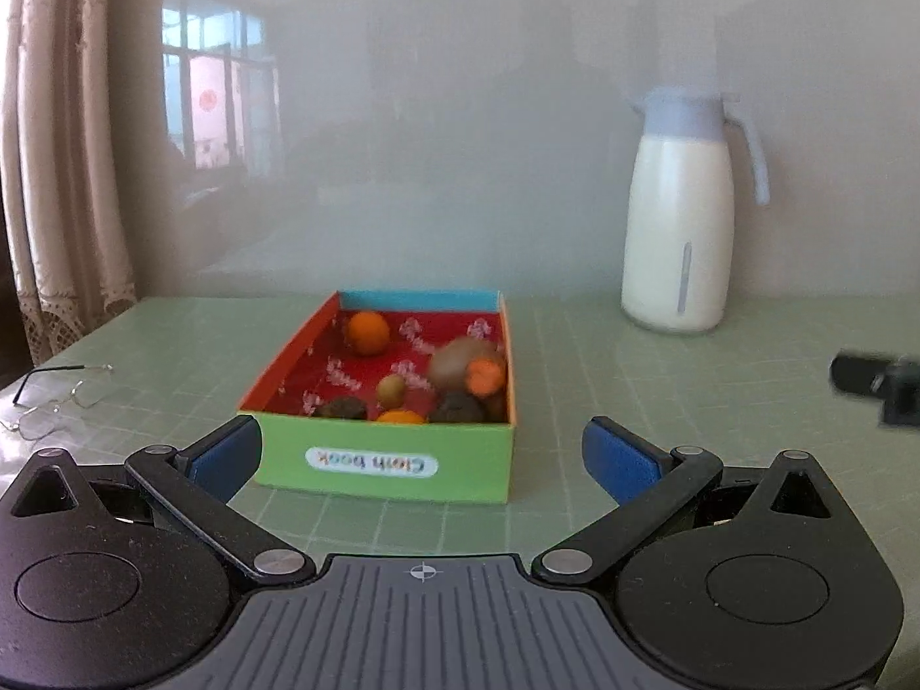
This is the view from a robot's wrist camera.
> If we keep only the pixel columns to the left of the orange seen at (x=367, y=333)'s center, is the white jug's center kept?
No.
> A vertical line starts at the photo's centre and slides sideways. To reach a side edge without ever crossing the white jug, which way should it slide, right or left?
Left.
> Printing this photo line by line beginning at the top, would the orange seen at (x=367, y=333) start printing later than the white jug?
Yes.
